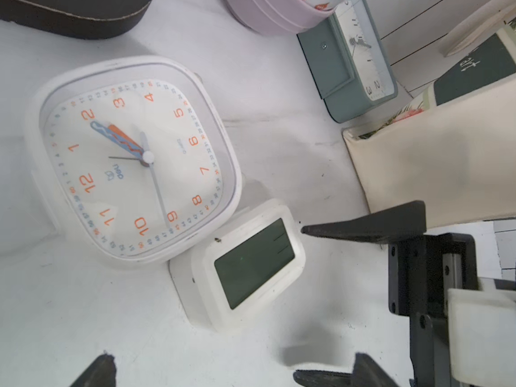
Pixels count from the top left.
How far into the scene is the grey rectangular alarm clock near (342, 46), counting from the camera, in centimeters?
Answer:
29.8 centimeters.
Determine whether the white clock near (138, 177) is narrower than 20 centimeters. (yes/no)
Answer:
Yes.
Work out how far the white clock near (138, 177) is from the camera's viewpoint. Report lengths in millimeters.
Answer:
145 millimeters.
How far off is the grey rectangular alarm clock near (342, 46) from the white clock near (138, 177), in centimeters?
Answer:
25.4 centimeters.
